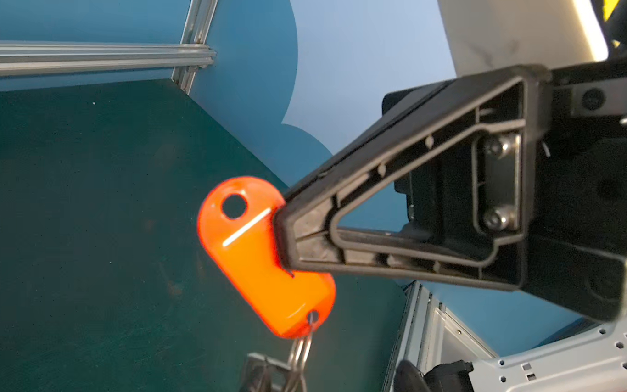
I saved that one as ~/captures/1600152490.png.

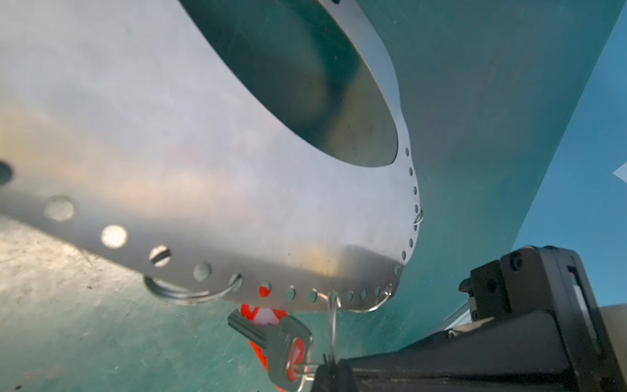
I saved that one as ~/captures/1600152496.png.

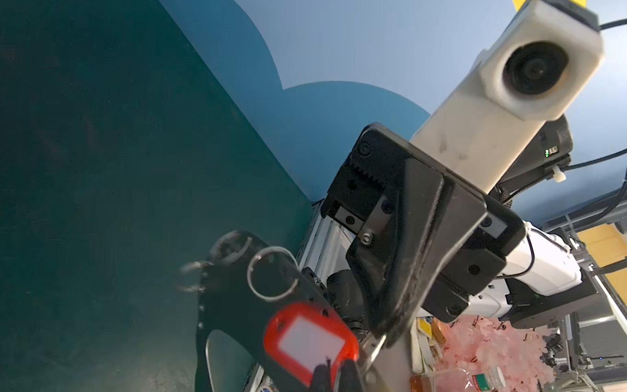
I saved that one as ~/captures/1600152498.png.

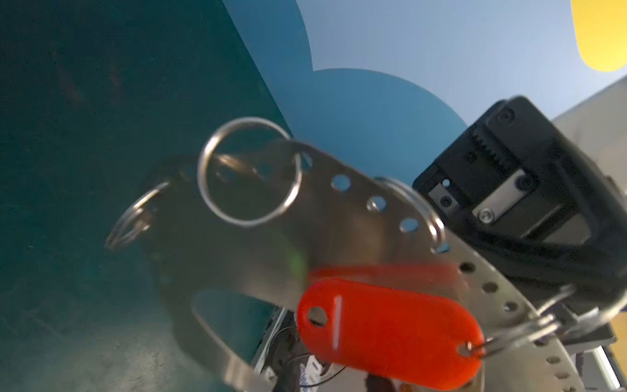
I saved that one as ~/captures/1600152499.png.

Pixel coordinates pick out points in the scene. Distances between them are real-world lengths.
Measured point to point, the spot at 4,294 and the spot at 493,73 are 0.665 m apart.
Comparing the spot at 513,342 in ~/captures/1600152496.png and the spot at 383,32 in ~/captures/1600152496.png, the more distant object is the spot at 383,32 in ~/captures/1600152496.png.
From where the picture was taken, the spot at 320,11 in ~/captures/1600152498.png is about 0.558 m away.
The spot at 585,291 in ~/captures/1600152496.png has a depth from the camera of 0.118 m.
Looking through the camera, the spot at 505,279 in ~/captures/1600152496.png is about 0.134 m away.
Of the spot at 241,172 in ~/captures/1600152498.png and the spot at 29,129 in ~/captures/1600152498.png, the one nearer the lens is the spot at 29,129 in ~/captures/1600152498.png.
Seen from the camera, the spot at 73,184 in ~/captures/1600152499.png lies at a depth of 0.282 m.
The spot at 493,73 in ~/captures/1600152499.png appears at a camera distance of 0.525 m.
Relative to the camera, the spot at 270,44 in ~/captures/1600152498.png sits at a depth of 0.604 m.
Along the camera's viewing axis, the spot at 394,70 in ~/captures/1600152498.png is 0.582 m out.
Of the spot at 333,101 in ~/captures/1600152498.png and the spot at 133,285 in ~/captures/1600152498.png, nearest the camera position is the spot at 133,285 in ~/captures/1600152498.png.
